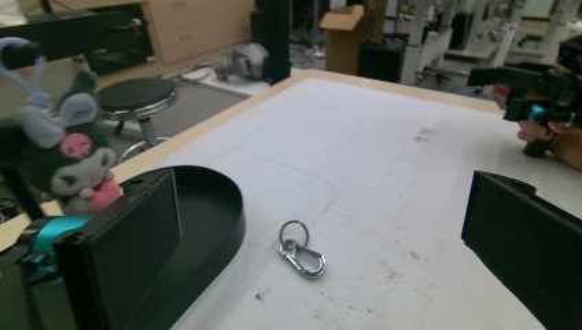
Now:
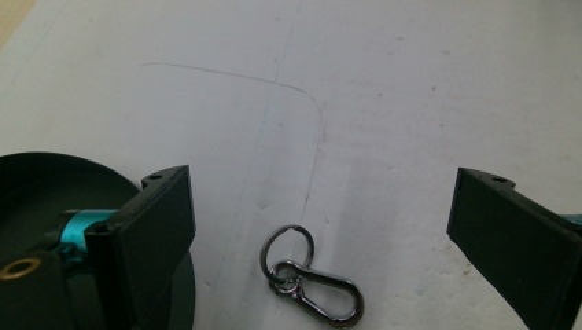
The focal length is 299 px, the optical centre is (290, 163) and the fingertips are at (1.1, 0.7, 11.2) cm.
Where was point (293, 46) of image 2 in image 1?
[330, 165]
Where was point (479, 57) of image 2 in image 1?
[432, 189]
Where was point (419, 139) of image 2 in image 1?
[384, 214]
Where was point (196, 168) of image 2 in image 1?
[263, 198]
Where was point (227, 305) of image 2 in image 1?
[254, 254]
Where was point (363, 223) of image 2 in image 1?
[339, 240]
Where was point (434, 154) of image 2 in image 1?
[390, 222]
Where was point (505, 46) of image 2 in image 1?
[450, 188]
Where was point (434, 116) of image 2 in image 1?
[396, 207]
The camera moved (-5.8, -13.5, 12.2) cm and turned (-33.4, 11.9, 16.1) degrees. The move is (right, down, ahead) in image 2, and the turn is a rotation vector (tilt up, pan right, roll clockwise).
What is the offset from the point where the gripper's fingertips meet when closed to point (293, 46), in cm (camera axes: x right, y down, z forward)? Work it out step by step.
Match in image 1: (330, 165)
Lens distortion: small
With the camera's turn undone = (330, 165) rotated by (33.4, -11.9, -16.1) degrees = (239, -33)
Parallax in y = -33 - 46 = -79 px
Pixels from centre = -33 - 163 = -196 px
Depth = (focal length * move down - pixels from centre * move ahead) / parallax = (299 * (-13.5) - (-196) * 12.2) / (-79) = (-4036.5 - (-2391.2)) / (-79) = -1645.3 / (-79) = 20.8 cm
Right of the camera = (x - centre x) * depth / focal length = (293 - 290) * 20.8 / 299 = 0.2 cm
Down from the camera = (y - centre y) * depth / focal length = (46 - 163) * 20.8 / 299 = -8.1 cm
Offset = (right, down, depth) - fingertips = (0.2, -8.1, 20.8) - (1.1, 0.7, 11.2) = (-0.9, -8.8, 9.6) cm
Would the fingertips close on that exact spot? no
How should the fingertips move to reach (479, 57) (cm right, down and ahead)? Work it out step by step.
Match in image 1: (432, 189)
Lens distortion: small
With the camera's turn undone = (432, 189) rotated by (33.4, -11.9, -16.1) degrees = (353, -30)
Parallax in x = 353 - 479 = -126 px
Pixels from centre = 353 - 290 = 63 px
Depth = (focal length * move right - pixels from centre * move ahead) / parallax = (299 * (-5.8) - 63 * 12.2) / (-126) = (-1734.2 - 768.6) / (-126) = -2502.8 / (-126) = 19.9 cm
Right of the camera ≈ 12.8 cm
Down from the camera ≈ -7.1 cm
Offset = (right, down, depth) - fingertips = (12.8, -7.1, 19.9) - (1.1, 0.7, 11.2) = (11.7, -7.8, 8.7) cm
Would the fingertips close on that exact spot? no
